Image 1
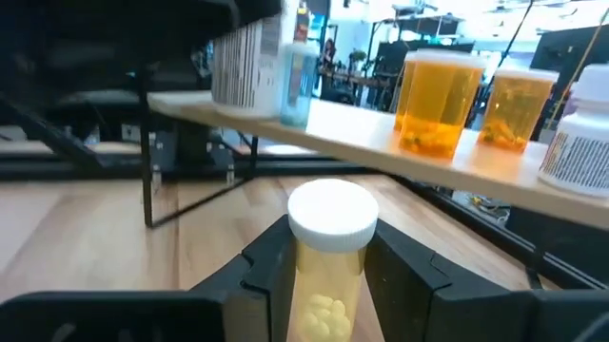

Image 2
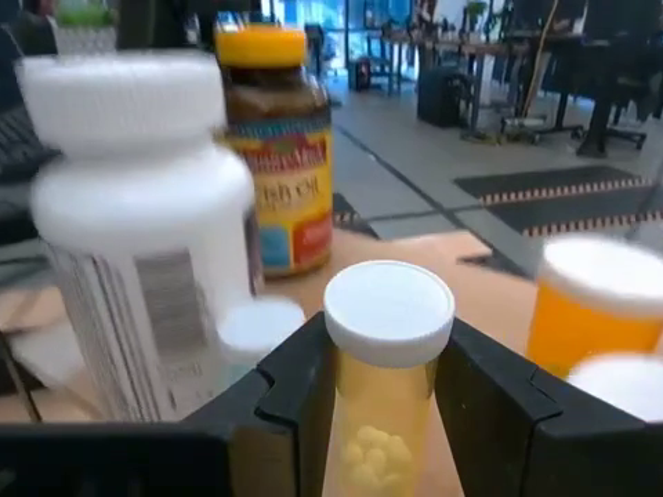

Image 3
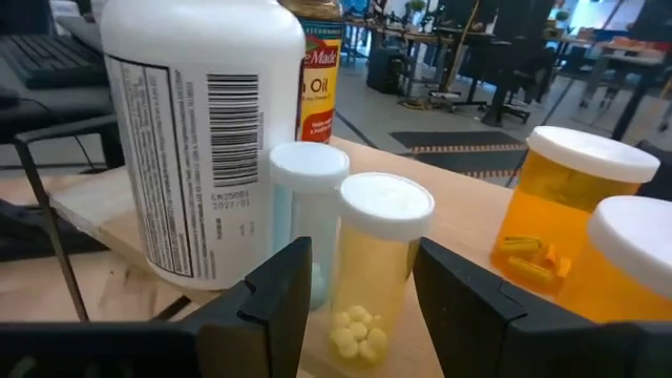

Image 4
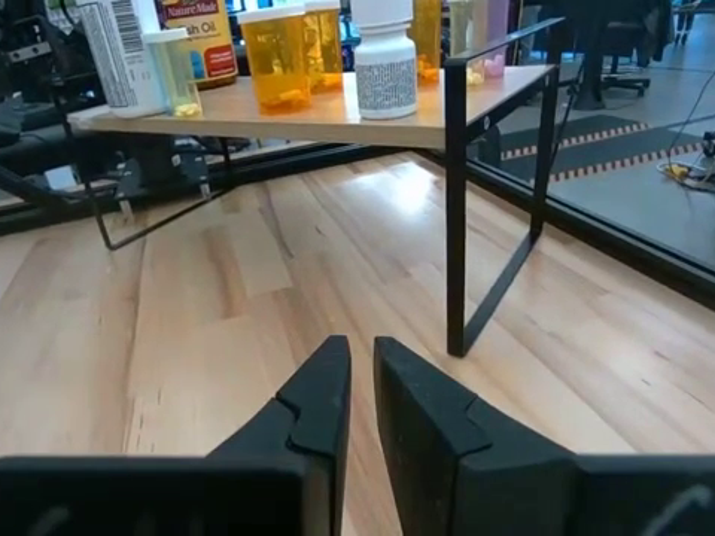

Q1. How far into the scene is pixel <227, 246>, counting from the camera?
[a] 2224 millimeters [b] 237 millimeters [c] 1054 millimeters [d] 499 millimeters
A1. d

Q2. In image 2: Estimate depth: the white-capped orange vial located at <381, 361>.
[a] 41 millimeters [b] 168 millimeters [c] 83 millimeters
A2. c

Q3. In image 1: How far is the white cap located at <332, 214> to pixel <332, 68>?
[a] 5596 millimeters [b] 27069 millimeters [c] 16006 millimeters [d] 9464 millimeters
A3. a

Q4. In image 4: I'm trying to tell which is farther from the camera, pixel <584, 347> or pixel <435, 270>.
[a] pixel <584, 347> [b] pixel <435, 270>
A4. b

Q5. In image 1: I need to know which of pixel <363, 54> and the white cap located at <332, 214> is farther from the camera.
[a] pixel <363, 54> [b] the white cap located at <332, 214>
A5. a

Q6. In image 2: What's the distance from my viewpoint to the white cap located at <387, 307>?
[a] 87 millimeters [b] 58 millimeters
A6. a

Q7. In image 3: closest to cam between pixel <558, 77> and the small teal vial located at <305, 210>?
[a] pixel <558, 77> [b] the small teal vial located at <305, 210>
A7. b

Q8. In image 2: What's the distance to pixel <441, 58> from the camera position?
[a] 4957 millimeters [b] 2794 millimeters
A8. a

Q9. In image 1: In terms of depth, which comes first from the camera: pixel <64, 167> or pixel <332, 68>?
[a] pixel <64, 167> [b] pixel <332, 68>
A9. a

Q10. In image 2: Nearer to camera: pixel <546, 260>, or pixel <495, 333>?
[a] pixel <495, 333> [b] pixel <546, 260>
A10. b

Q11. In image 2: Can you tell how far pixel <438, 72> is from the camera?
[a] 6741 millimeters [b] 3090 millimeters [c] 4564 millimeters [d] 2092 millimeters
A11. c

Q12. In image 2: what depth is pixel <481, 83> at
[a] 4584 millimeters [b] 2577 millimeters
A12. a

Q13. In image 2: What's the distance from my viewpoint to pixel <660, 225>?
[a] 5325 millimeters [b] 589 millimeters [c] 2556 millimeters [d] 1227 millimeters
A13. c

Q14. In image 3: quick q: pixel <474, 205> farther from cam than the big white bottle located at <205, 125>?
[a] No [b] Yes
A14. b

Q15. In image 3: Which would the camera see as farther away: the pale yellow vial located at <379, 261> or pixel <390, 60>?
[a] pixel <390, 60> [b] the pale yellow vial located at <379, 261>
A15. a

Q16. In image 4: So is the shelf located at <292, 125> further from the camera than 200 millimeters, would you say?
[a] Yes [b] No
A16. a

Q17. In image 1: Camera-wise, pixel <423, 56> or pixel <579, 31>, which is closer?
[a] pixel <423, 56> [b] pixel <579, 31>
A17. a

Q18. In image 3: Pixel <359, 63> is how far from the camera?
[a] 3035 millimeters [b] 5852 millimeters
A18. b

